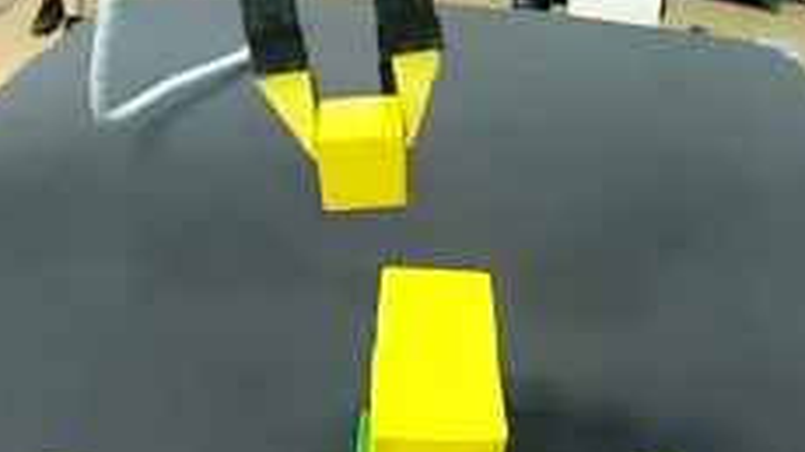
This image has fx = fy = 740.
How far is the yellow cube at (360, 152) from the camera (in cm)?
27.2
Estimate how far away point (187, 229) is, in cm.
36.9
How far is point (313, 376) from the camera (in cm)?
28.8
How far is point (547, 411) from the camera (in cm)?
27.5
